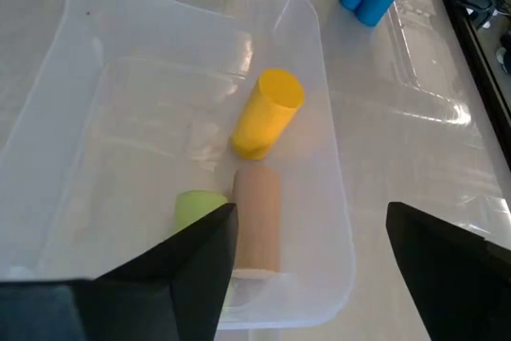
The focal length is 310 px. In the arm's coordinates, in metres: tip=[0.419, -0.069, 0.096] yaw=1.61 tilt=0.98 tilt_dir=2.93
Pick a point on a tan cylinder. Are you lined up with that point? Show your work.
Tan cylinder: pixel (256, 220)
Going straight down, the gripper lands at: (258, 269)
Offset right in the picture ≈ -0.003 m
Offset up in the picture ≈ 0.026 m
Picture right, in the arm's axes = (cos(yaw), sin(yaw)) = (cos(1.61), sin(1.61)) = (-0.039, 0.999)
Picture up, in the arm's axes = (-sin(yaw), cos(yaw)) = (-0.999, -0.039)
Move = offset right × picture right + offset up × picture up = -0.003 × (-0.039, 0.999) + 0.026 × (-0.999, -0.039) = (-0.026, -0.004) m
Target = tip + move = (0.419, -0.069) + (-0.026, -0.004) = (0.393, -0.073) m
Distance to move = √((-0.026)² + (-0.004)²) = 0.026 m
Lined up (within 0.02 m)? 0.026 ≥ 0.02, so no
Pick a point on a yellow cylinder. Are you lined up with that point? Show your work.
Yellow cylinder: pixel (266, 113)
Going straight down, the gripper lands at: (258, 269)
Offset right in the picture ≈ -0.007 m (measured in the arm's xy plane; from this camera angle, the point appears right of the landing spot)
Offset up in the picture ≈ 0.082 m
Picture right, in the arm's axes = (cos(yaw), sin(yaw)) = (cos(1.61), sin(1.61)) = (-0.039, 0.999)
Picture up, in the arm's axes = (-sin(yaw), cos(yaw)) = (-0.999, -0.039)
Move = offset right × picture right + offset up × picture up = -0.007 × (-0.039, 0.999) + 0.082 × (-0.999, -0.039) = (-0.082, -0.010) m
Target = tip + move = (0.419, -0.069) + (-0.082, -0.010) = (0.337, -0.079) m
Distance to move = √((-0.082)² + (-0.010)²) = 0.083 m
Lined up (within 0.02 m)? 0.083 ≥ 0.02, so no
